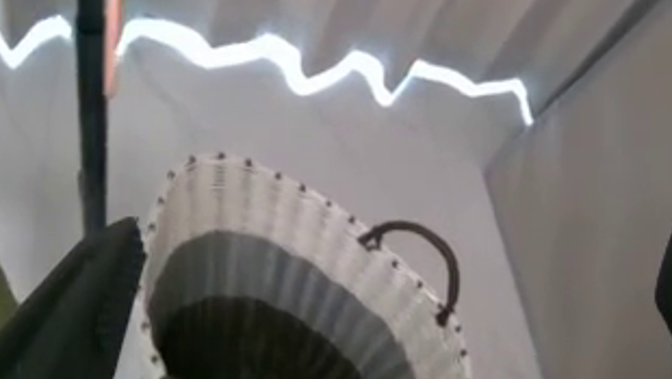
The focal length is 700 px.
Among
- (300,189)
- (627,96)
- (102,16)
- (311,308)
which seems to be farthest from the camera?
(627,96)

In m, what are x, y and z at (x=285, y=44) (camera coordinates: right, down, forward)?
(-0.115, -0.326, 1.624)

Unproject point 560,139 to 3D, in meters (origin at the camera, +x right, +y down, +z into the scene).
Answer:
(0.471, -0.103, 1.466)

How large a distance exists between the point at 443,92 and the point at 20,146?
96.0 cm

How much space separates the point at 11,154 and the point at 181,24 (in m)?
0.471

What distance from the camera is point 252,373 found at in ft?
3.847

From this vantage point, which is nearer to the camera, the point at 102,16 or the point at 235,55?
the point at 102,16

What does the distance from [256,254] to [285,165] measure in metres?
0.472

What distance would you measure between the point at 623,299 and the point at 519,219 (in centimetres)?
33.6

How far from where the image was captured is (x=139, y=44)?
153.9cm

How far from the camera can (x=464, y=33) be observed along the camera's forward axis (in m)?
1.642

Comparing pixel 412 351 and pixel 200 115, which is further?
pixel 200 115

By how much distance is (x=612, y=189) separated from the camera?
131.9 cm

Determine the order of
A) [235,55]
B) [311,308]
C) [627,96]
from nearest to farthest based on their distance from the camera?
[311,308] → [627,96] → [235,55]

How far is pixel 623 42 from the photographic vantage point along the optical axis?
1.352 metres

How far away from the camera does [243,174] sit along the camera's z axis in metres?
0.914

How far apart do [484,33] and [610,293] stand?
0.684 m

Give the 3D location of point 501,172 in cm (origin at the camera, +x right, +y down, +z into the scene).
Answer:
(38.3, -3.8, 161.0)

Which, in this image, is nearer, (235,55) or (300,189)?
(300,189)

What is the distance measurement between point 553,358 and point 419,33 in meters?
0.758

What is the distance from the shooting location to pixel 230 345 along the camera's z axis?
1.151 m

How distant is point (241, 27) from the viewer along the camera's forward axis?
1.575 m

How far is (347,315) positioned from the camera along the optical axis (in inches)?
40.71
